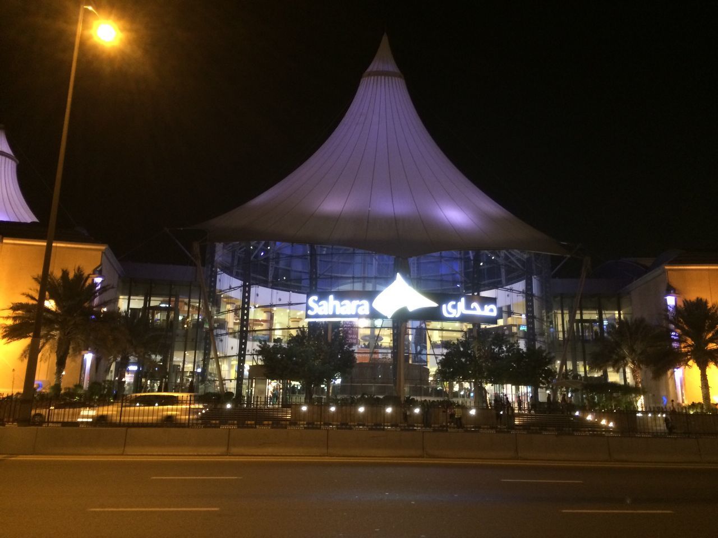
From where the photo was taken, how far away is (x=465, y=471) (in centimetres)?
1198

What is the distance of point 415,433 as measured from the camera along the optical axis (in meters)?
14.4

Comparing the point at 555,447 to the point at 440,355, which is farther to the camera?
the point at 440,355

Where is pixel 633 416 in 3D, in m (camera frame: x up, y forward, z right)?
(-6.52, 25.48, 12.16)

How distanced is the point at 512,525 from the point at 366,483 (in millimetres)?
3456

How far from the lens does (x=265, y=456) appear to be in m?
13.7

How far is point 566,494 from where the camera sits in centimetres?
959

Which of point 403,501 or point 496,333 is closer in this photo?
point 403,501

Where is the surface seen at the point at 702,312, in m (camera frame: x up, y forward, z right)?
(-2.39, 31.20, 18.63)

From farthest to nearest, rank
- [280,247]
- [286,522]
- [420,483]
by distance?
[280,247] > [420,483] > [286,522]

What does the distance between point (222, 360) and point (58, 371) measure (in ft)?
62.6

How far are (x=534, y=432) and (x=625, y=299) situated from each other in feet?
135

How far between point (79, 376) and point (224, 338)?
1336 cm

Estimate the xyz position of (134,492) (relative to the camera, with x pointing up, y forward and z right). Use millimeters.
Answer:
(-3443, 8844, -3452)

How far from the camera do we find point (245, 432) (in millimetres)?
13867

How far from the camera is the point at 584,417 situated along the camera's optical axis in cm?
2723

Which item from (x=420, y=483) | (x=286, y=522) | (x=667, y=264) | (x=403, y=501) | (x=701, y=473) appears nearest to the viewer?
(x=286, y=522)

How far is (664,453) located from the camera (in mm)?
14703

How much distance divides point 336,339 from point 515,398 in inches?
609

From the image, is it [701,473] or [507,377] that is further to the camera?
[507,377]

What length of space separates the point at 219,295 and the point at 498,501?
4051 centimetres

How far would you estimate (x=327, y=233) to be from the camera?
28266mm

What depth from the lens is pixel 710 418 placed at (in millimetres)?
22359
